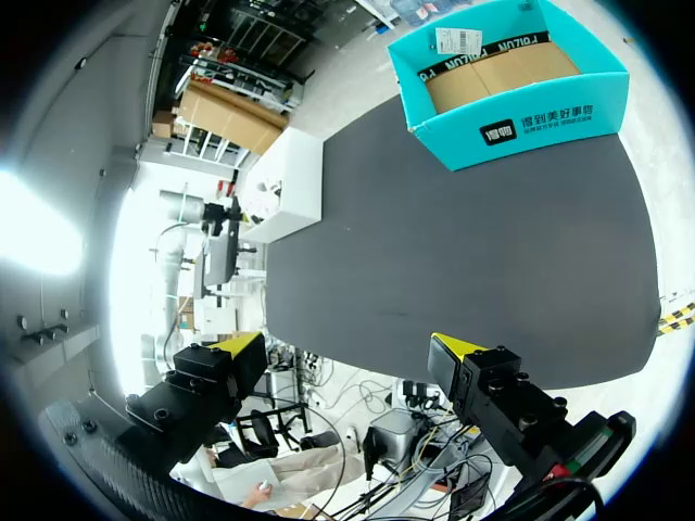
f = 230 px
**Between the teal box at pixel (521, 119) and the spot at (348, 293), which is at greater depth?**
the spot at (348, 293)

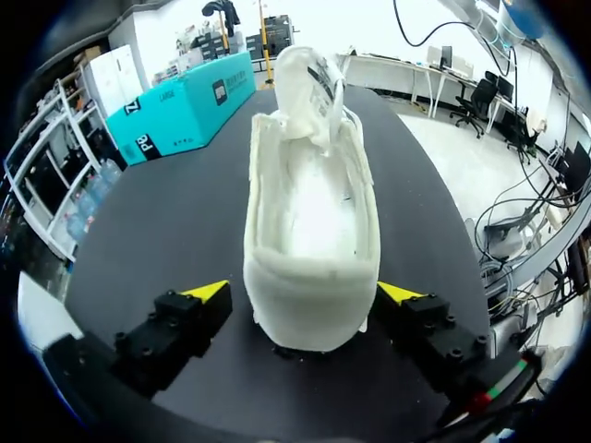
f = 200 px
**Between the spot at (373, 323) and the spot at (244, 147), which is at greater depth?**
the spot at (244, 147)

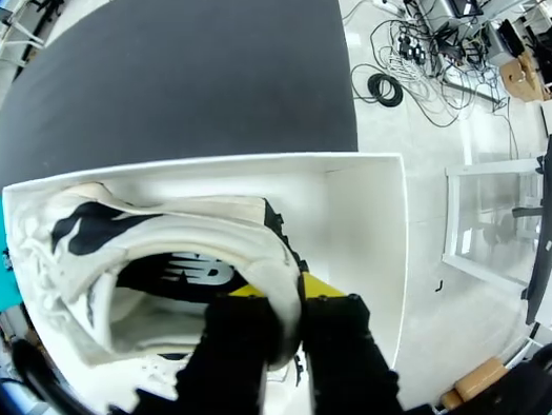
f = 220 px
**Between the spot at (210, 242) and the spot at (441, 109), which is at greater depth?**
the spot at (441, 109)

